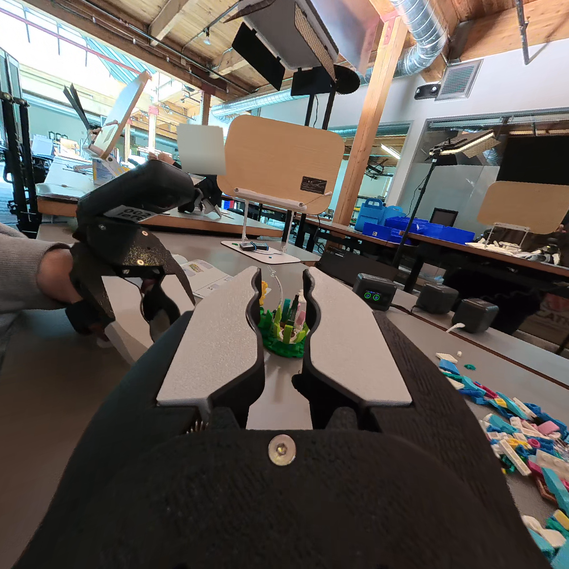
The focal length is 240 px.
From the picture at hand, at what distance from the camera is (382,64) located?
258.8cm

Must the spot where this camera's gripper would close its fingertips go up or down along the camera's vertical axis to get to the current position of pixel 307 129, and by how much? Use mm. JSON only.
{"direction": "up", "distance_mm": 429}

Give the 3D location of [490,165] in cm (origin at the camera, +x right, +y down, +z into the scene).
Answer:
(261.1, -150.9, 302.0)

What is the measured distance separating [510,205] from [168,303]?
1.764 meters

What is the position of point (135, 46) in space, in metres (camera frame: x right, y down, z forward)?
(-2.844, -4.563, 4.569)

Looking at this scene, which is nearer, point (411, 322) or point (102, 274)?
point (102, 274)

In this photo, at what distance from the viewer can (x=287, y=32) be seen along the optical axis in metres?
0.707

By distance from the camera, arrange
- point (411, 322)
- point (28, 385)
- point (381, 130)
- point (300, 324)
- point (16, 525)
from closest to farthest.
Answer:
point (16, 525)
point (28, 385)
point (300, 324)
point (411, 322)
point (381, 130)

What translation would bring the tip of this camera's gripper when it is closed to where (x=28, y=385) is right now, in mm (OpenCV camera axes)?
(-190, 83, 33)

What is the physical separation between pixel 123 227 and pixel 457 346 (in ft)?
1.678

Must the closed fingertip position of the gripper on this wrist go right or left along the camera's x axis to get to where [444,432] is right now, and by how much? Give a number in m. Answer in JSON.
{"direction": "right", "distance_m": 0.038}

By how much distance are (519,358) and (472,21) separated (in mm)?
4631

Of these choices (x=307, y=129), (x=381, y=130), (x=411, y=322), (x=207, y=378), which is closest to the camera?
(x=207, y=378)

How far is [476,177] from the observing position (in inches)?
123.51

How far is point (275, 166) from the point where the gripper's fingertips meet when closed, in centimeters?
63.5

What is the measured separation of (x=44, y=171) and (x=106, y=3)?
3244 mm

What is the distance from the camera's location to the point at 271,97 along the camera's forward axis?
453.5cm

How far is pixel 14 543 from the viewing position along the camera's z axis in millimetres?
107

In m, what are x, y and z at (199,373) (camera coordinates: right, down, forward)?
(-0.025, 0.026, 0.070)

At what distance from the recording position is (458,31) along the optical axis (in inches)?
119.93

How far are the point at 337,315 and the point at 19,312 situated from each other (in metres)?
0.334

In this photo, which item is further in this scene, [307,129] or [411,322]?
[307,129]

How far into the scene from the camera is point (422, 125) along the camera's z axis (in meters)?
3.490

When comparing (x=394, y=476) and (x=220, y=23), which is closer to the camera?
(x=394, y=476)

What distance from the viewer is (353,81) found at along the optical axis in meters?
1.938

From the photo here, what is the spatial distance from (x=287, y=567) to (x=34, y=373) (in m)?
0.250

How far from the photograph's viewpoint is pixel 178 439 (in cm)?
5.2
